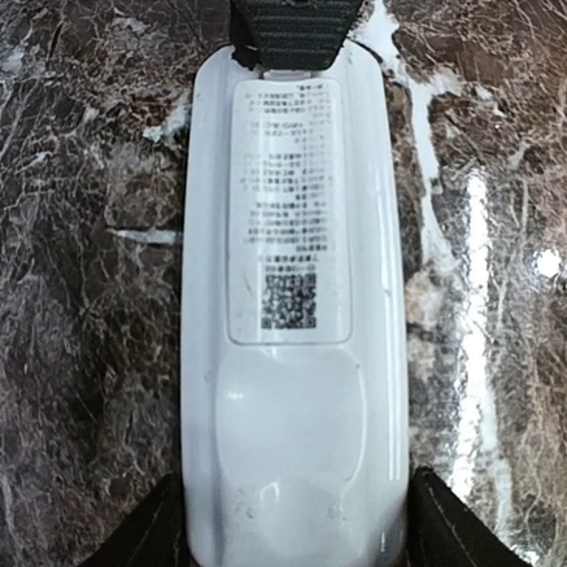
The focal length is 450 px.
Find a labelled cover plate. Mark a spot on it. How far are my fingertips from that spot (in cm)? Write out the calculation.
Where the fingertips would meet: pixel (299, 493), depth ~ 9.2 cm
Labelled cover plate: pixel (289, 282), depth ~ 8.5 cm
Ahead = object depth - fingertip depth = 8.5 - 9.2 = -0.7 cm
Right of the fingertips ~ -0.2 cm
Down from the fingertips ~ -4.9 cm
Distance = sqrt(ahead**2 + right**2 + down**2) = sqrt((-0.7)**2 + (-0.2)**2 + (-4.9)**2) = 5.0 cm
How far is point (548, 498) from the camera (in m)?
0.092
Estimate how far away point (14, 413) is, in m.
0.105
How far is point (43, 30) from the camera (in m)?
0.138
